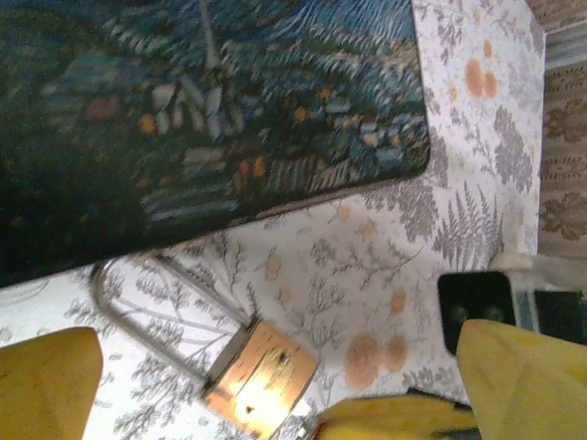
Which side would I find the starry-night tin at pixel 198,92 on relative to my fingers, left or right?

For the starry-night tin at pixel 198,92, it's left.

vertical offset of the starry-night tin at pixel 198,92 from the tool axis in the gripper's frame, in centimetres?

You'd move 5.4 cm up.

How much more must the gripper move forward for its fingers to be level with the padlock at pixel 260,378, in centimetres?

1.2 cm or so.

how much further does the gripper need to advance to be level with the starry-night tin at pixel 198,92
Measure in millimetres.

It's 29 mm.

